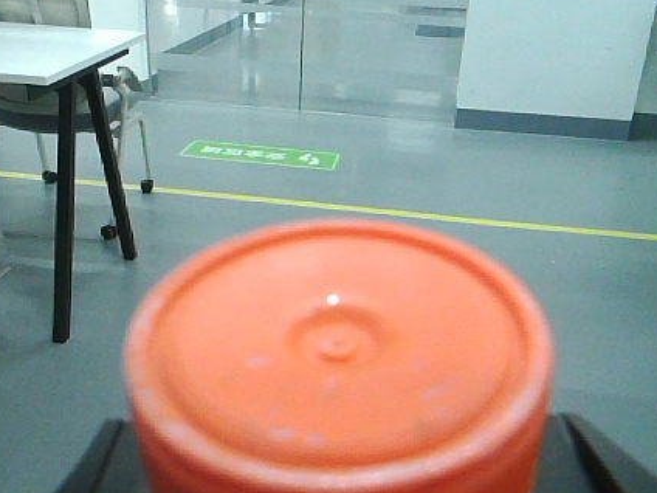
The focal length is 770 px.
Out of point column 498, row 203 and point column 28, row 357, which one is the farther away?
point column 498, row 203

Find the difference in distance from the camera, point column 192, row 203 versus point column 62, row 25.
about 0.66 metres

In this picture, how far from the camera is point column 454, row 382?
about 0.08 metres

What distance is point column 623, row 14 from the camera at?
about 4.10 metres

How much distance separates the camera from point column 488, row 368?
about 0.08 metres

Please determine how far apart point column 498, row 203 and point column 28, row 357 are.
about 2.03 metres

